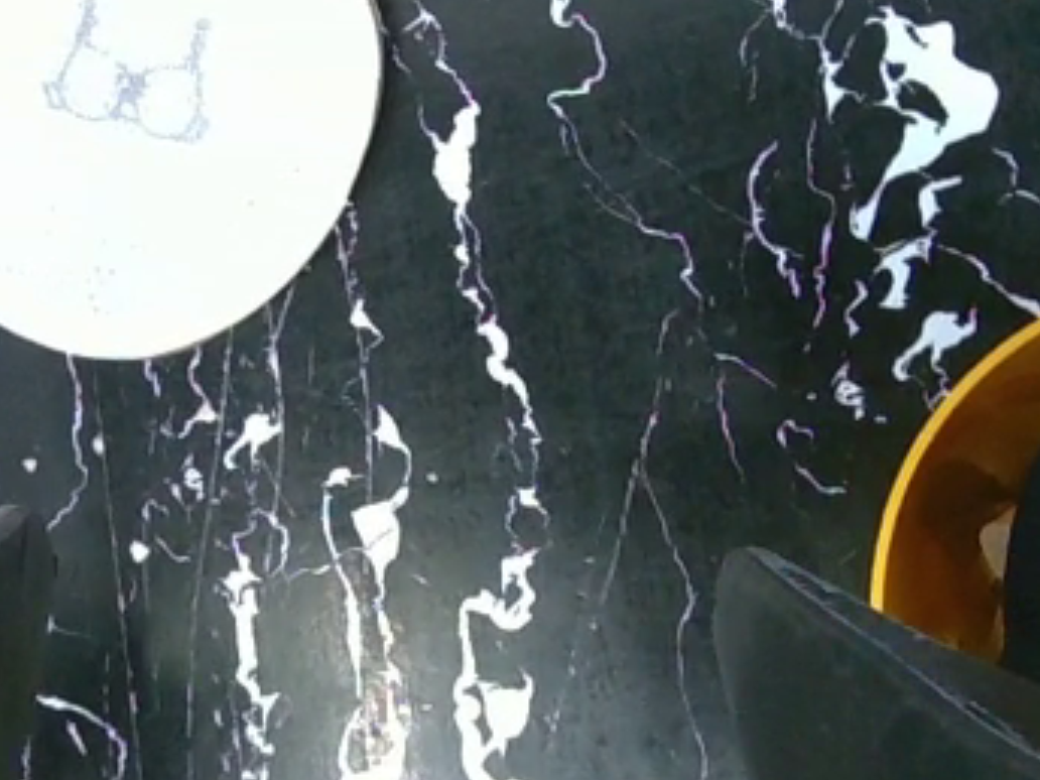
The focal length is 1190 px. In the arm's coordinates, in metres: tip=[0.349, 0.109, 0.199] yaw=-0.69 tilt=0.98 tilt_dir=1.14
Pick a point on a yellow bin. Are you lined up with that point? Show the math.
Yellow bin: pixel (965, 467)
Spot straight below the gripper: (622, 528)
Offset right in the picture ~ 0.077 m
Offset up in the picture ~ 0.014 m
Picture right, in the arm's axes = (cos(yaw), sin(yaw)) = (cos(-0.69), sin(-0.69)) = (0.771, -0.637)
Picture up, in the arm's axes = (-sin(yaw), cos(yaw)) = (0.637, 0.771)
Move = offset right * picture right + offset up * picture up = 0.077 * (0.771, -0.637) + 0.014 * (0.637, 0.771) = (0.068, -0.038) m
Goal = tip + move = (0.349, 0.109) + (0.068, -0.038) = (0.417, 0.071) m
Length of the move = sqrt(0.068**2 + (-0.038)**2) = 0.078 m
Lined up (within 0.02 m)? 0.078 >= 0.02, so no
